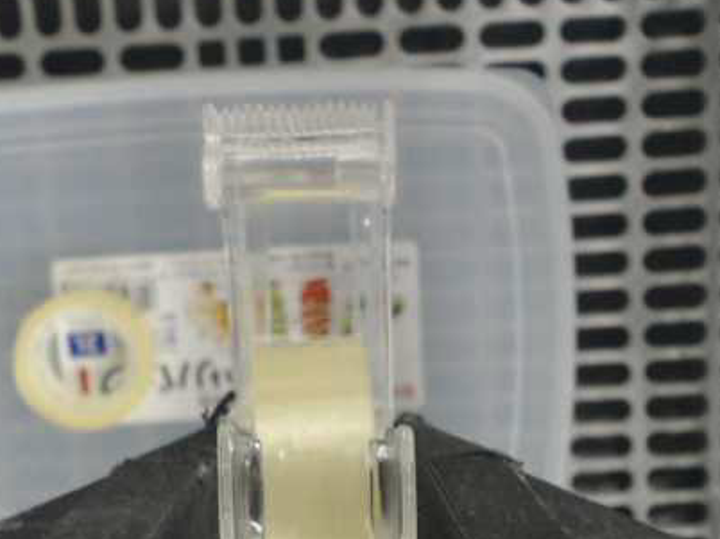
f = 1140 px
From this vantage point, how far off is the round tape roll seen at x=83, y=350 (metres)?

0.357 m, roughly.

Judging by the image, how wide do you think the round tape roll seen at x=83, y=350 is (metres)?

Best guess: 0.042 m.

